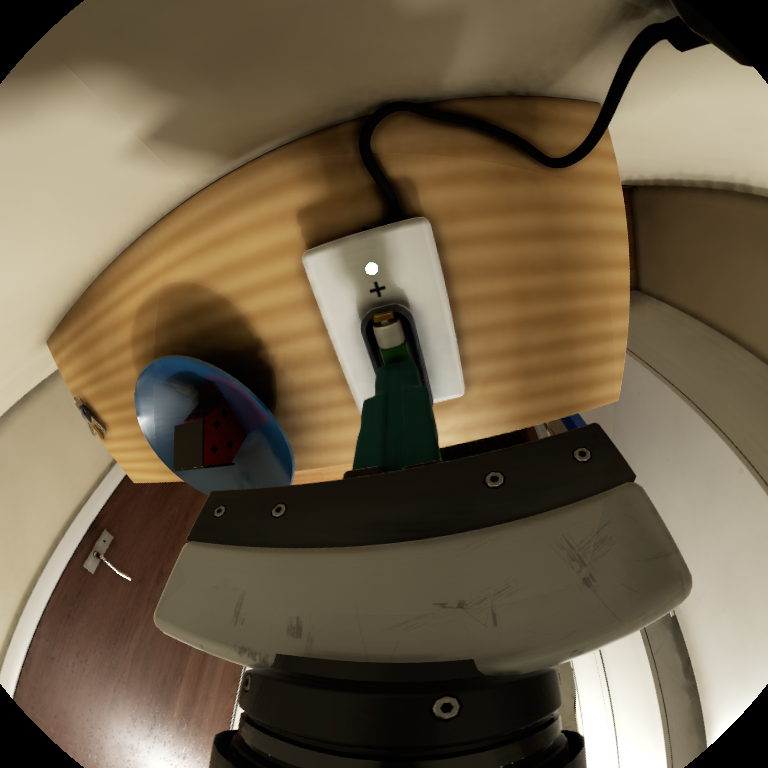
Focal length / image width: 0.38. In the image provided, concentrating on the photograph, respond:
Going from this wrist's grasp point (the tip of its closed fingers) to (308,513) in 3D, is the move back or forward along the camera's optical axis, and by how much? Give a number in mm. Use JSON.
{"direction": "back", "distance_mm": 91}

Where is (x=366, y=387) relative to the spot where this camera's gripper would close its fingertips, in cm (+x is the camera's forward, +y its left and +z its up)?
(2.5, 1.9, -0.5)

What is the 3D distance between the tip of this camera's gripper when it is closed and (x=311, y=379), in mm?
78

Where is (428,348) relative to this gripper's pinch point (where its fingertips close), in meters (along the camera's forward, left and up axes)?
(0.010, -0.017, 0.017)

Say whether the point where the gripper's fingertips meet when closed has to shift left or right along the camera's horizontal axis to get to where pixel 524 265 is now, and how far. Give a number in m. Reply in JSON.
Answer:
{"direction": "right", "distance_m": 0.078}

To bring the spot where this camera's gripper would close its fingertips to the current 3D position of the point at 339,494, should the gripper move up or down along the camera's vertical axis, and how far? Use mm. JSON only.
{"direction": "down", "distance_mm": 28}

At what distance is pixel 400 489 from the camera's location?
0.061 m

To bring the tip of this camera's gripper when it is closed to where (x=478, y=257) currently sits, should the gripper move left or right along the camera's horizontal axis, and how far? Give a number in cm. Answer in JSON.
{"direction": "right", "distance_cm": 4.7}

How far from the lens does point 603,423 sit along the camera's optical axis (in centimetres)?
85.5

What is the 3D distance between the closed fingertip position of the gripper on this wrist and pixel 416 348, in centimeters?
1.8

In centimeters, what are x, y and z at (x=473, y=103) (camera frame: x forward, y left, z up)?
(10.7, -5.1, 15.9)

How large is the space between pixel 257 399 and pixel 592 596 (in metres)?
0.180

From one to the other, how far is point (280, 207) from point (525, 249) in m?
0.148

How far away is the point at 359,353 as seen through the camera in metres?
0.166

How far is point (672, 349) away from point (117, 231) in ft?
3.736

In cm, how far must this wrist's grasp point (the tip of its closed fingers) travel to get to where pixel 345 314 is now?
4.5

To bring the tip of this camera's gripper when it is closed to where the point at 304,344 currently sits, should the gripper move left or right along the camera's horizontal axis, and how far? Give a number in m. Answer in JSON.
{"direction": "left", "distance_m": 0.061}

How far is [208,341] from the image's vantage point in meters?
0.189

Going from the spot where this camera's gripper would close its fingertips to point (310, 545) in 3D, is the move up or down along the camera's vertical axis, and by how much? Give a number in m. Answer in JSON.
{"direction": "down", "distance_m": 0.036}

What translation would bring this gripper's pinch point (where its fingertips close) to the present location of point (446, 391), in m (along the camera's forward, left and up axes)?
(0.024, -0.030, -0.007)
